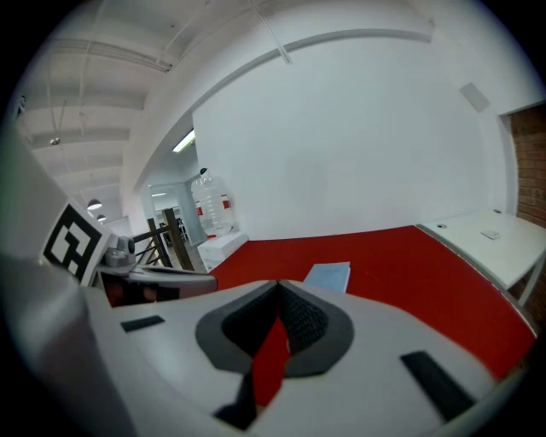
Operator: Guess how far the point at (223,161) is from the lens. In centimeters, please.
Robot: From the viewpoint of this photo, the point at (223,161) is 94.7 cm away.
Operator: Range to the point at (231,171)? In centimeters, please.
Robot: The point at (231,171) appears at a camera distance of 94.0 cm.
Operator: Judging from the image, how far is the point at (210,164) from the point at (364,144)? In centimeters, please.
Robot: The point at (210,164) and the point at (364,144) sit about 115.2 cm from each other.
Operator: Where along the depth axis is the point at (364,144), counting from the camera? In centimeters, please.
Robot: The point at (364,144) is at a depth of 58.3 cm.
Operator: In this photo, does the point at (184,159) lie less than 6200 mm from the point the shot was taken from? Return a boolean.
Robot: true
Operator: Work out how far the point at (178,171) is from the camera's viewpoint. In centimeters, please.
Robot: Looking through the camera, the point at (178,171) is about 349.4 cm away.
